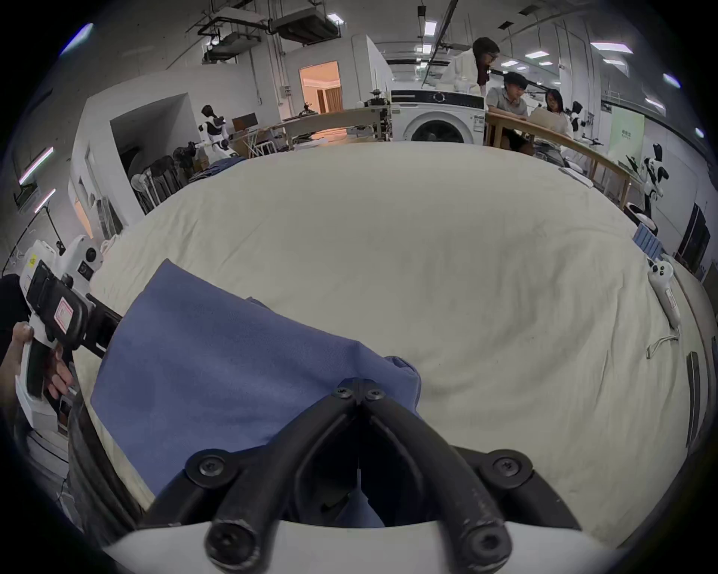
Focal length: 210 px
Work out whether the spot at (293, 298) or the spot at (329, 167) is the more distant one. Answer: spot at (329, 167)
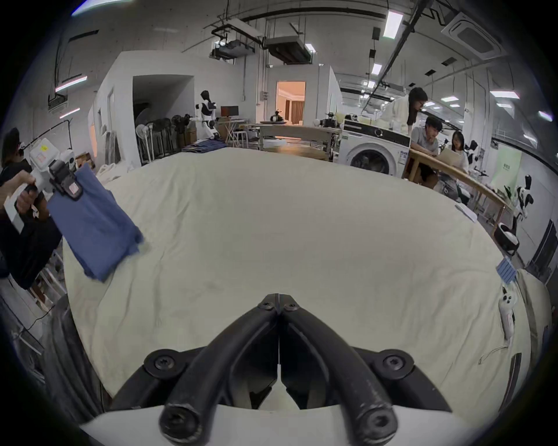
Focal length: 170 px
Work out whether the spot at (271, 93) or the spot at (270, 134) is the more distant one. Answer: spot at (271, 93)
